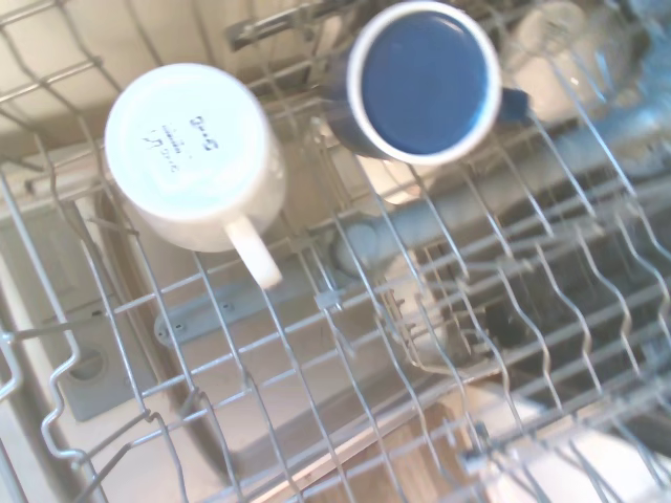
nearer the camera, pixel [190, 148] or pixel [132, 276]: pixel [190, 148]
pixel [328, 373] or pixel [444, 153] in front: pixel [444, 153]
pixel [631, 127] z distance from camera: 0.422 m
viewer distance to pixel [235, 424]: 0.689 m
lens-to-pixel [56, 238] distance: 0.610 m
pixel [132, 276] ↔ pixel [56, 238] distance: 0.079 m
range pixel [190, 148] to pixel [631, 127]: 0.288 m
